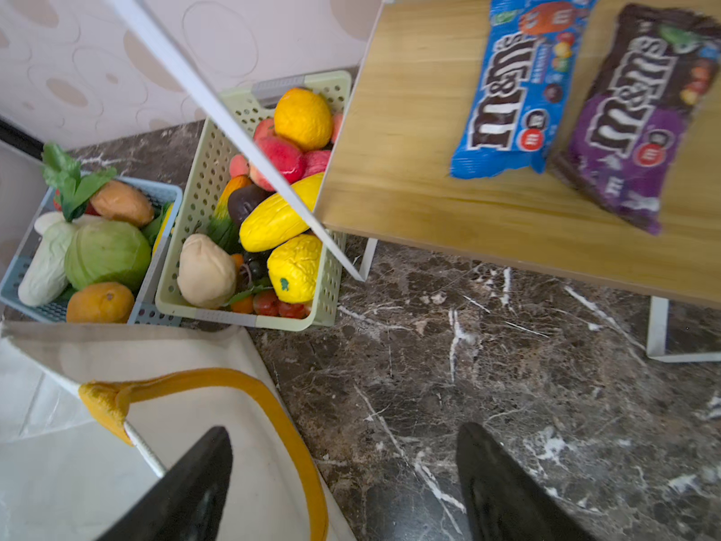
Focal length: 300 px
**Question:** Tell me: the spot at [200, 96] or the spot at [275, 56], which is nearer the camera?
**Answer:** the spot at [200, 96]

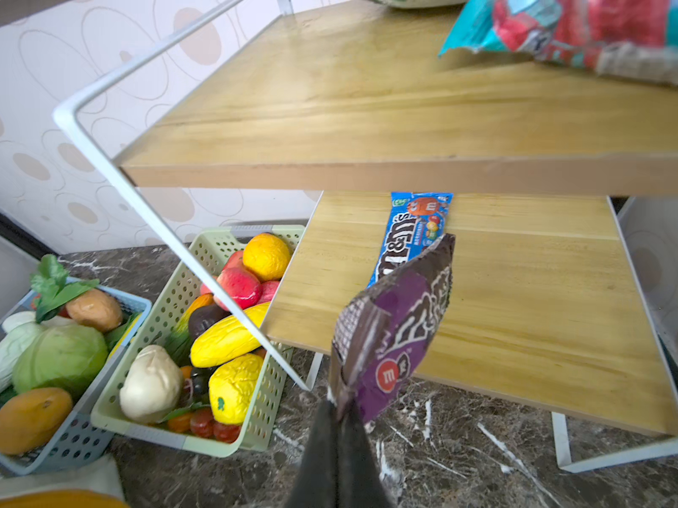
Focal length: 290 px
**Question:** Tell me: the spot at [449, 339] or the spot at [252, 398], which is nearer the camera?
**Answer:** the spot at [449, 339]

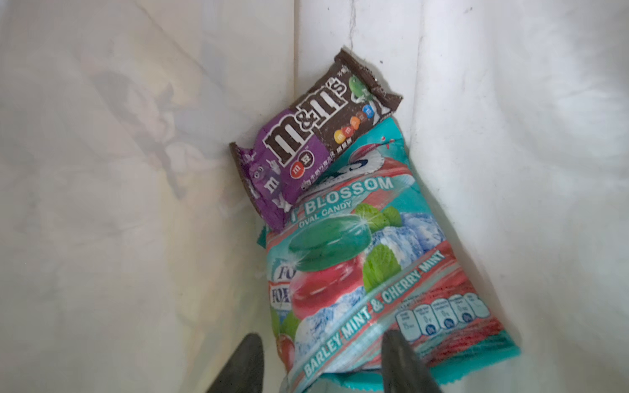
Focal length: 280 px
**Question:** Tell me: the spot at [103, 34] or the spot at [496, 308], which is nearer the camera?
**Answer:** the spot at [103, 34]

